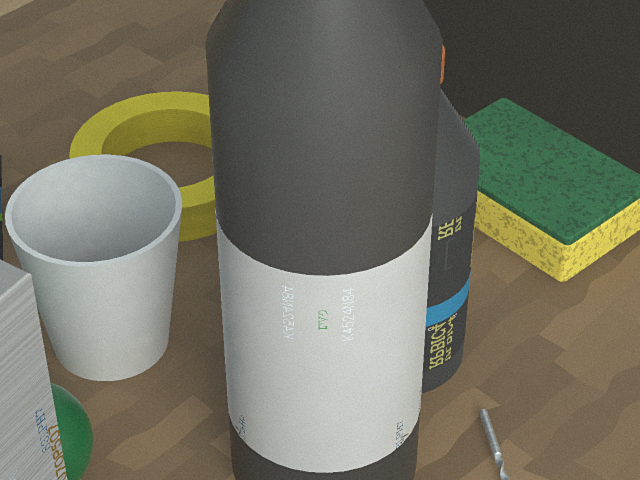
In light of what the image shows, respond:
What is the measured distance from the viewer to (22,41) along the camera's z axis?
3.170ft

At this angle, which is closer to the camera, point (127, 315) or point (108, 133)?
point (127, 315)

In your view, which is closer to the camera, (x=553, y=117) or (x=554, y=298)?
(x=554, y=298)

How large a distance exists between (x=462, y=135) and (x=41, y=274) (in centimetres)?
20.5

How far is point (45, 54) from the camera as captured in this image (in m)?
0.954

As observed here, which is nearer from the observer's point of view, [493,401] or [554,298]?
[493,401]

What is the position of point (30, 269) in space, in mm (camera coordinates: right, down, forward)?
(-135, 14, 682)

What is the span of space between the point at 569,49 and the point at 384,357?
0.608 m

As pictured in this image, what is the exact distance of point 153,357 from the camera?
0.735 meters

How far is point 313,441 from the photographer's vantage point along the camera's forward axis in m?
0.621

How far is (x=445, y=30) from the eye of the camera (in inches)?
48.66

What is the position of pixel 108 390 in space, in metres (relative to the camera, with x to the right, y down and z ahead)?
(-0.105, 0.075, 0.726)

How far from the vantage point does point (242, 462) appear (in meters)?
0.660

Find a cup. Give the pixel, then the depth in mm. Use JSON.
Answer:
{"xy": [94, 224], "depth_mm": 744}

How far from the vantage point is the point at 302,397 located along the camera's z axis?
1.981 ft

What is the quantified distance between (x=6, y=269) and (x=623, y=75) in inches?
28.40

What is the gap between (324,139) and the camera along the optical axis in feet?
1.694

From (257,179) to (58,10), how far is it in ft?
1.646
